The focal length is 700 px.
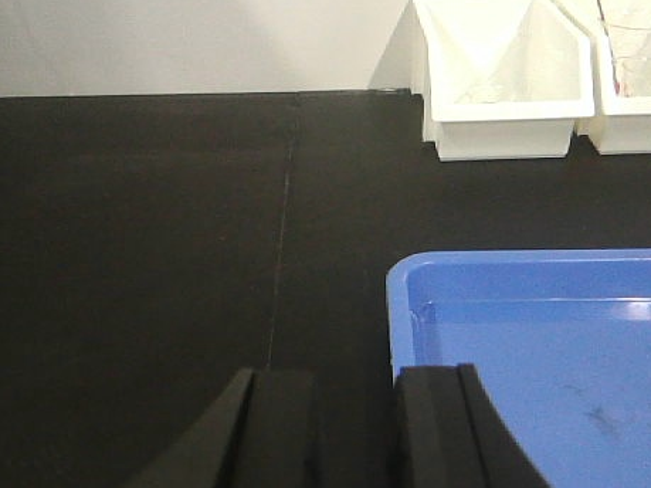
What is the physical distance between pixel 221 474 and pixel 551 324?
1.403 ft

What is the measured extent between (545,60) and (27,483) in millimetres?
610

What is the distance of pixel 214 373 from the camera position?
18.00 inches

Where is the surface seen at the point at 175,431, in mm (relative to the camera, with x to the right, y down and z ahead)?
(-88, 110, 417)

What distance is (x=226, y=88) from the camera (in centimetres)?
85.4

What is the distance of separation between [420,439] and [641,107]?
2.106 feet

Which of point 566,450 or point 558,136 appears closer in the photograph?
point 566,450

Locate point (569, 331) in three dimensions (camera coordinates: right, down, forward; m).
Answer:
(0.166, 0.060, 0.471)

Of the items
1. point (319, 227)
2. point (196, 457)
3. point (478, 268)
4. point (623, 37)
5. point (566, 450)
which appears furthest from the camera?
point (623, 37)

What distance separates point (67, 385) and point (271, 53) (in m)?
0.503

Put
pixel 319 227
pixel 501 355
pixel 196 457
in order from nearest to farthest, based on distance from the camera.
1. pixel 196 457
2. pixel 501 355
3. pixel 319 227

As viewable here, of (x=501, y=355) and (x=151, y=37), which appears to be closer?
(x=501, y=355)

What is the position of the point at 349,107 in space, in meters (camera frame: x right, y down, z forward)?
(0.028, -0.159, 0.809)

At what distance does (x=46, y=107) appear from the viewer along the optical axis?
2.741 ft

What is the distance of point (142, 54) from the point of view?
0.828 m

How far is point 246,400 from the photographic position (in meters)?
0.104

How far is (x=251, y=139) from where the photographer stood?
0.750 metres

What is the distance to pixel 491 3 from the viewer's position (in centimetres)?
79.3

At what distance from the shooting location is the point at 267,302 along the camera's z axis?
51.7 cm

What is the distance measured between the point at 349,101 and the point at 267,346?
429 millimetres

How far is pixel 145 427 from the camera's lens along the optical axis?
42.1 centimetres

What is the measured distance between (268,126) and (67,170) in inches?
8.33

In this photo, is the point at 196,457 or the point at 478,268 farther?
the point at 478,268
